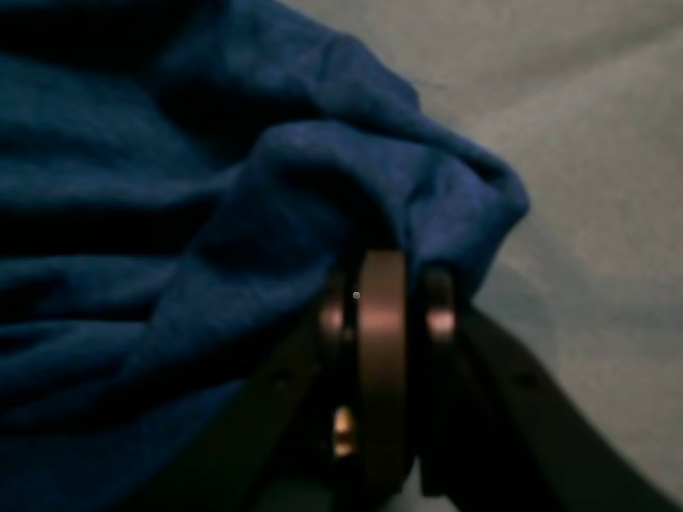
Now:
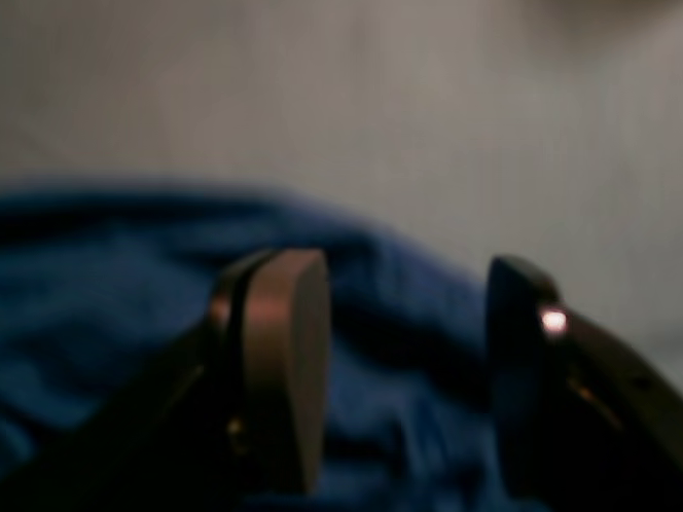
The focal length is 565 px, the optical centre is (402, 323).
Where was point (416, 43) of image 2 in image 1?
out of view
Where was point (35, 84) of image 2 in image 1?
out of view
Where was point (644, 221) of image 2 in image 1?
out of view
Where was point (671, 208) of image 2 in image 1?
out of view
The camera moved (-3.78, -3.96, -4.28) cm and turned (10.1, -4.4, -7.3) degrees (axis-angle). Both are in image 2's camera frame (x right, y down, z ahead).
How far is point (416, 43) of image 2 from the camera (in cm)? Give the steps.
In image 1: out of view, so can't triangulate
Depth ≈ 23.5 cm
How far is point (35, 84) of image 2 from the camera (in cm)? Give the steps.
In image 1: out of view, so can't triangulate
Depth ≈ 27.1 cm
